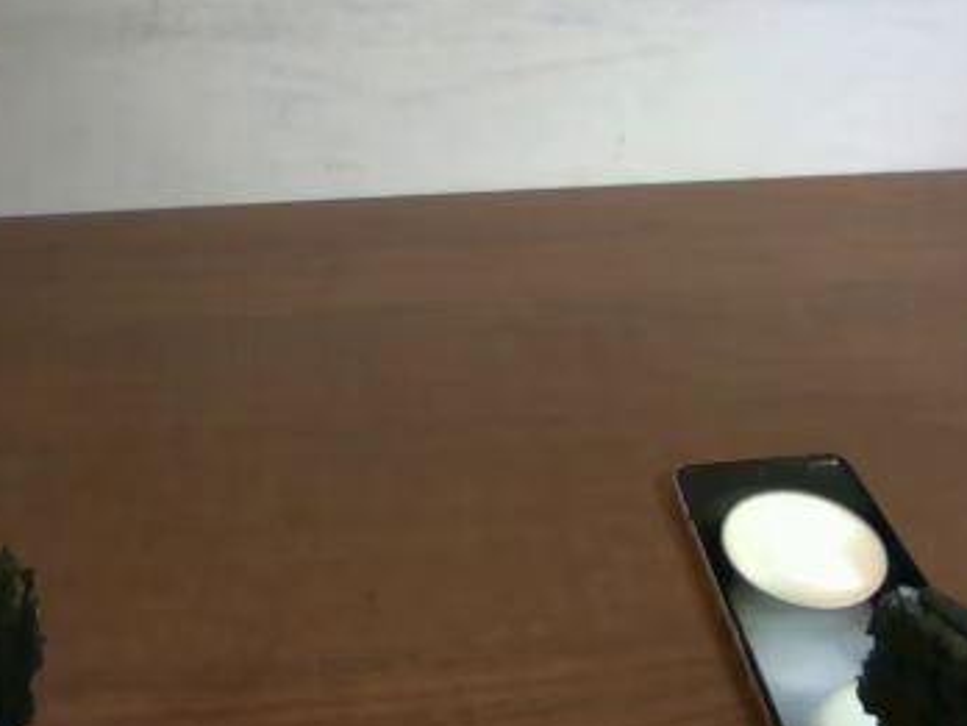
what's the forward distance to the phone from the fingertips along the approach axis
Report lengths in mm. 154mm
Quick one: lateral offset from the jaws to the phone? Report lengths in mm. right by 110mm
